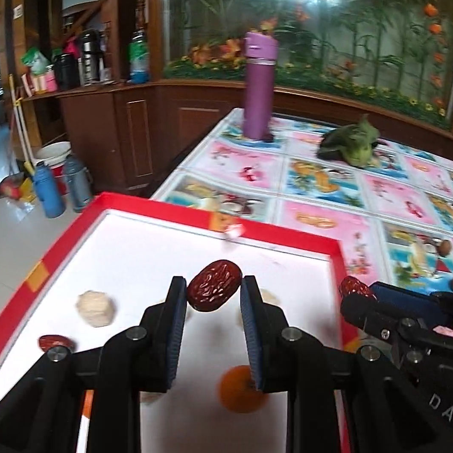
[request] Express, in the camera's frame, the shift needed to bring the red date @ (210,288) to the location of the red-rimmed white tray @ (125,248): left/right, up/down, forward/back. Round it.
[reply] 3 inches left; 0 inches up; 5 inches forward
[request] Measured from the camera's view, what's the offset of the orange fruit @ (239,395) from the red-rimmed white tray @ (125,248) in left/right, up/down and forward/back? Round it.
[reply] 4 inches right; 3 inches down; 5 inches back
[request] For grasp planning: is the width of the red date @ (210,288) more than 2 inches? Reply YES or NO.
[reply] NO
